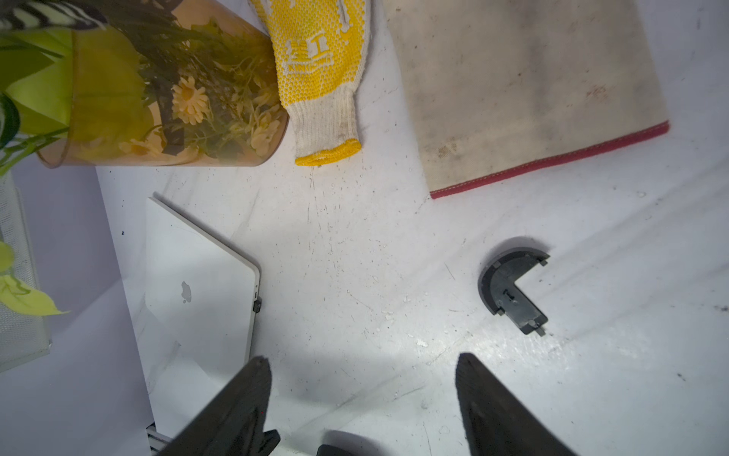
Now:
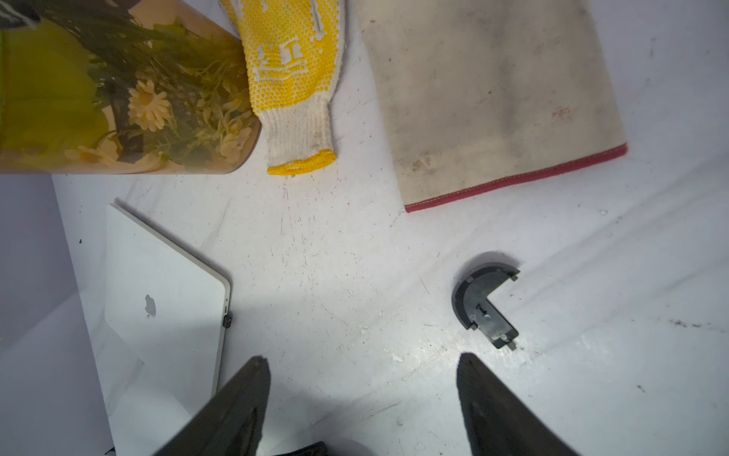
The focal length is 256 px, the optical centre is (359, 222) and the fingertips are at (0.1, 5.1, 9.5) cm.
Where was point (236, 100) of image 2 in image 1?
[266, 94]
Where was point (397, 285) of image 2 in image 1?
[422, 271]
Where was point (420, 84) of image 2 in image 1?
[447, 70]
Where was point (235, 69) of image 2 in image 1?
[264, 65]
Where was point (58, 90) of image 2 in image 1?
[114, 87]
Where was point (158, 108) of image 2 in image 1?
[197, 102]
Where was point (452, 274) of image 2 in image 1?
[478, 260]
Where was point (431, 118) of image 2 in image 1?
[458, 103]
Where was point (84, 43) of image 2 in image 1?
[134, 44]
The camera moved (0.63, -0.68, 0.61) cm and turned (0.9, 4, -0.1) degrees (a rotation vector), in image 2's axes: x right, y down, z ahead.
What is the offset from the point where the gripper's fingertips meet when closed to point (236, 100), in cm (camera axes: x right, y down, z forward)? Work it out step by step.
Same point in image 1: (266, 94)
Lens distortion: small
With the camera's turn undone = (266, 94) rotated by (-0.9, -4, 0.1) degrees = (246, 95)
Parallax in x = 246 − 236 = 10 px
Pixels from centre = 246 − 359 = -113 px
Depth = (focal length × move right − pixels from centre × move ahead) / parallax = (256 × 0.63 − (-113) × 0.61) / 10 = (161.28 − (-68.93)) / 10 = 230.21 / 10 = 23.0 cm
Right of the camera ≈ -11.1 cm
Down from the camera ≈ -10.2 cm
Offset = (right, down, depth) − fingertips = (-11.1, -10.2, 23.0) − (0.1, 5.1, 9.5) = (-11.2, -15.3, 13.5) cm
Between the fingers? no
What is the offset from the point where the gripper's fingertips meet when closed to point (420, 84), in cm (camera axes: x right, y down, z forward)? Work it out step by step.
Same point in image 1: (447, 70)
Lens distortion: small
With the camera's turn undone = (447, 70) rotated by (-0.9, -4, 0.1) degrees = (427, 79)
Parallax in x = 427 − 420 = 7 px, too small to triangulate
Depth ≈ 18.6 cm
Right of the camera ≈ 4.4 cm
Down from the camera ≈ -9.3 cm
Offset = (right, down, depth) − fingertips = (4.4, -9.3, 18.6) − (0.1, 5.1, 9.5) = (4.3, -14.4, 9.1) cm
Between the fingers? no
